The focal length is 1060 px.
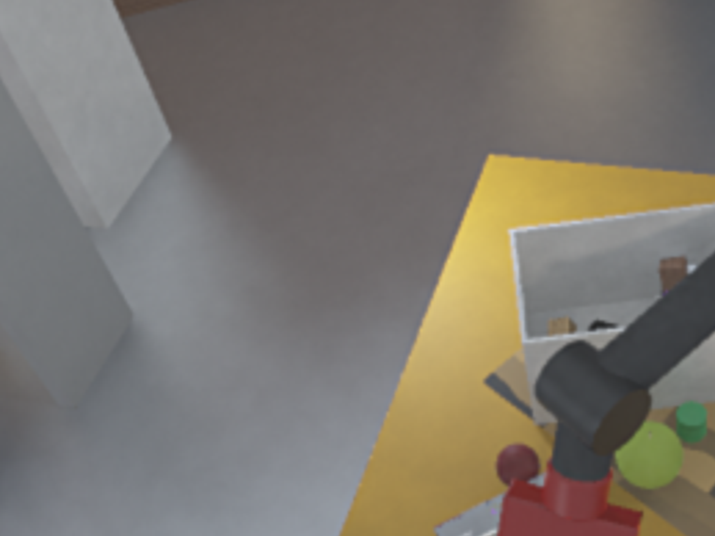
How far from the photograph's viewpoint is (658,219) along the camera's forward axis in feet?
4.517

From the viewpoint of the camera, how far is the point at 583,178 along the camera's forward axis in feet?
5.564

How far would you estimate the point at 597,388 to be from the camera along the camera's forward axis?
0.867 meters

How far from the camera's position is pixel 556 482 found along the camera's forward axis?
91.5 centimetres

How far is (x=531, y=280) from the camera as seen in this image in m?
1.466
